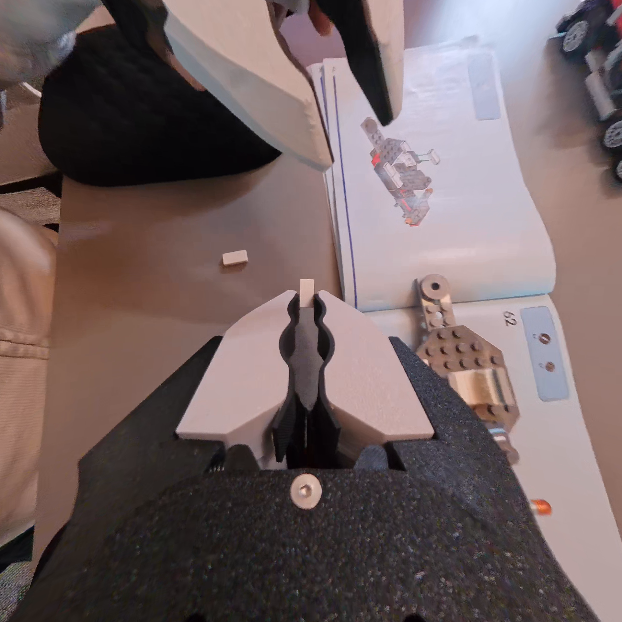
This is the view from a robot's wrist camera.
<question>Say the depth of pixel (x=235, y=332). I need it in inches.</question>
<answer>3.8 in.</answer>
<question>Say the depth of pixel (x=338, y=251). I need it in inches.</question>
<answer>6.9 in.</answer>
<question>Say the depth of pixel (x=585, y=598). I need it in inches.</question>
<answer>5.3 in.</answer>
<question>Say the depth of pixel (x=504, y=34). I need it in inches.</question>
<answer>7.8 in.</answer>
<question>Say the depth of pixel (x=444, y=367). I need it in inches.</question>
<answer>5.4 in.</answer>
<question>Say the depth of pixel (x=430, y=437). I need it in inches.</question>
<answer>2.5 in.</answer>
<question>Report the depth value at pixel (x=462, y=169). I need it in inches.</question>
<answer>7.1 in.</answer>
